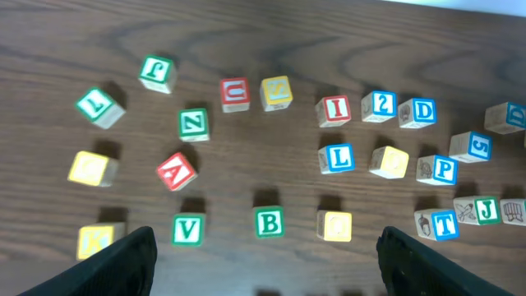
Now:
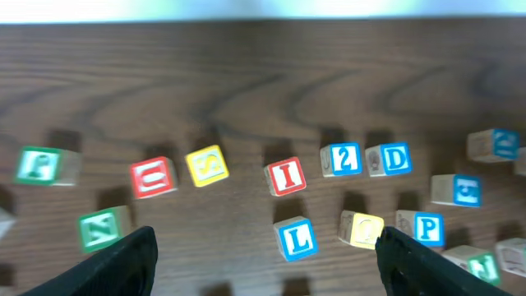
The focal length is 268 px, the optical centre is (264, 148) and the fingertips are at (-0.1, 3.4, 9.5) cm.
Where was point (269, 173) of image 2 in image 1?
[322, 105]
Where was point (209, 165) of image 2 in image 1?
[278, 89]
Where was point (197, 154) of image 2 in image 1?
[270, 80]
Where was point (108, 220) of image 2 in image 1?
[200, 117]
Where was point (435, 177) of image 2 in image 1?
[454, 136]
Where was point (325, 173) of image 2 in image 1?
[364, 117]
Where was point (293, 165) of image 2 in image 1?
[342, 101]
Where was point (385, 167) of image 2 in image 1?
[414, 115]
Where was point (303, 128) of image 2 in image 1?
[350, 81]
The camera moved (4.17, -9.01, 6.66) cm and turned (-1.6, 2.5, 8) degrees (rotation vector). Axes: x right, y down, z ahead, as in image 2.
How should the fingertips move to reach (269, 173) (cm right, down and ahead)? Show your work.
In image 1: (322, 105)
Lens distortion: small
With the camera's turn undone = (322, 105) rotated by (1.6, -2.5, -8) degrees = (303, 91)
Disparity in y = 91 - 173 = -82 px
Pixels from centre = 91 - 148 = -57 px
Depth = (focal length × move down - pixels from centre × move ahead) / disparity = (268 × (-9.01) - (-57) × 6.66) / (-82) = (-2414.68 - (-379.62)) / (-82) = -2035.06 / (-82) = 24.8 cm
Right of the camera = (x - centre x) × depth / focal length = (269 - 264) × 24.8 / 268 = 0.5 cm
Down from the camera = (y - centre y) × depth / focal length = (173 - 148) × 24.8 / 268 = 2.3 cm
Offset = (right, down, depth) - fingertips = (0.5, 2.3, 24.8) - (-0.1, 3.4, 9.5) = (0.6, -1.1, 15.3) cm
Between the fingers? no
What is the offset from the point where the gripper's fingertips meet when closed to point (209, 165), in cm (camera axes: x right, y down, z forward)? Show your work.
In image 1: (278, 89)
Lens distortion: small
With the camera's turn undone = (278, 89) rotated by (1.6, -2.5, -8) degrees = (257, 81)
Disparity in y = 81 - 165 = -84 px
Pixels from centre = 81 - 148 = -67 px
Depth = (focal length × move down - pixels from centre × move ahead) / disparity = (268 × (-9.01) - (-67) × 6.66) / (-84) = (-2414.68 - (-446.22)) / (-84) = -1968.46 / (-84) = 23.4 cm
Right of the camera = (x - centre x) × depth / focal length = (209 - 264) × 23.4 / 268 = -4.8 cm
Down from the camera = (y - centre y) × depth / focal length = (165 - 148) × 23.4 / 268 = 1.5 cm
Offset = (right, down, depth) - fingertips = (-4.8, 1.5, 23.4) - (-0.1, 3.4, 9.5) = (-4.7, -1.9, 13.9) cm
Between the fingers? no
